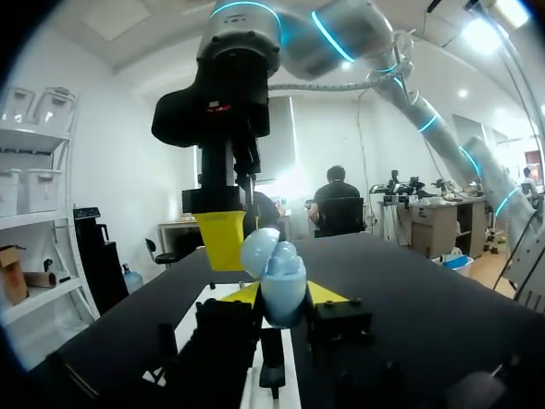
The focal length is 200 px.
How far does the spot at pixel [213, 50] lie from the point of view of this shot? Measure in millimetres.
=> It's roughly 139 mm from the lens.
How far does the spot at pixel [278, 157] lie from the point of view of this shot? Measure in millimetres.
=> It's roughly 2755 mm from the lens.
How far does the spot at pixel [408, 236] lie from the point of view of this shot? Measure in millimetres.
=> It's roughly 1661 mm from the lens.
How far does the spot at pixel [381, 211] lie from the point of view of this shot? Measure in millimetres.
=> It's roughly 2363 mm from the lens.
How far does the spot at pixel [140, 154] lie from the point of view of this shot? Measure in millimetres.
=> It's roughly 1933 mm from the lens.
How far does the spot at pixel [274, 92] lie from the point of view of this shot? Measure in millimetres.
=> It's roughly 2625 mm from the lens.
